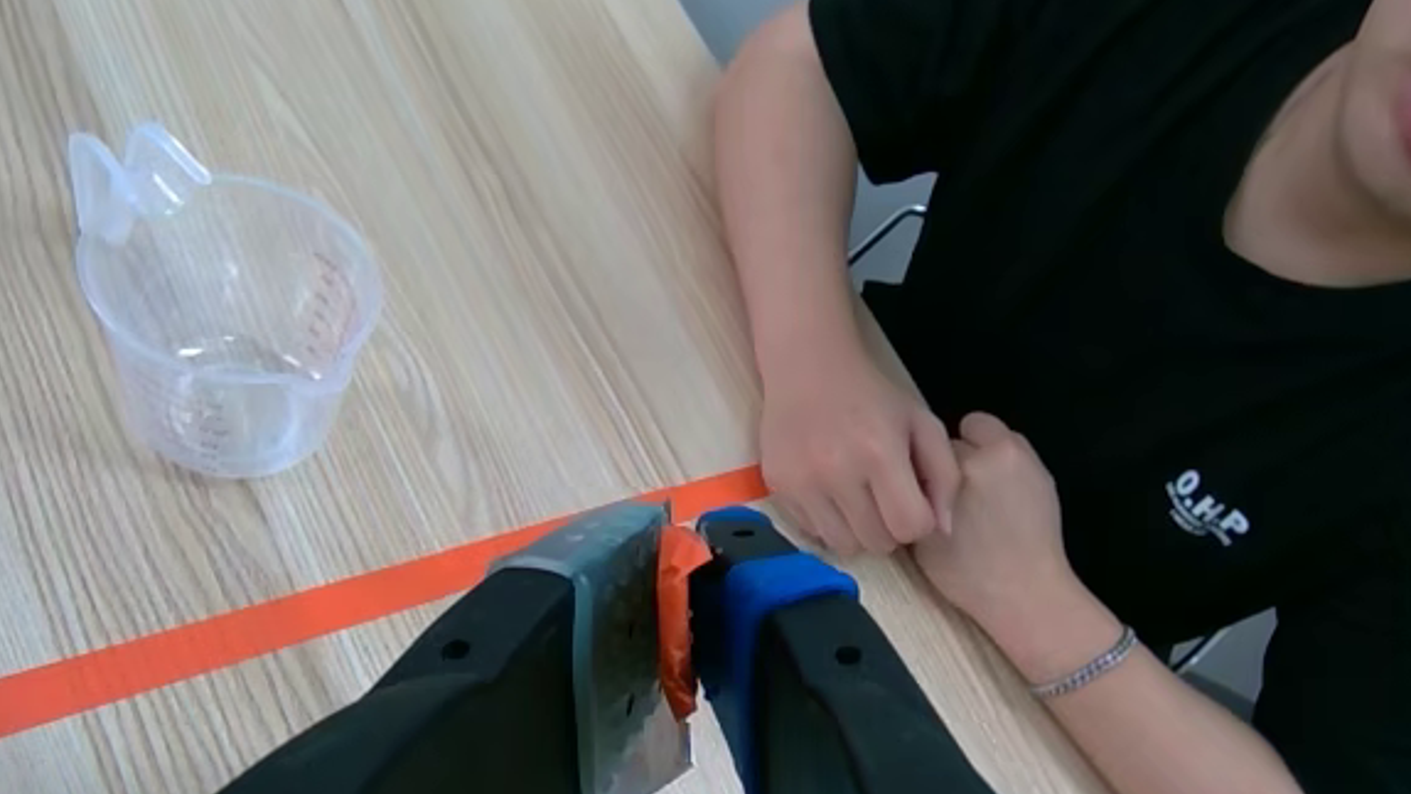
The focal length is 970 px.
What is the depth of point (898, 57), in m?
0.577
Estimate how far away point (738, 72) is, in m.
0.612
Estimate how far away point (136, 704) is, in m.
0.332
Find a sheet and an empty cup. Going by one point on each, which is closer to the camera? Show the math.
Sheet: pixel (679, 623), depth ~ 12.3 cm
Empty cup: pixel (222, 315), depth ~ 39.4 cm
Comparison: 12.3 < 39.4
Closer: sheet
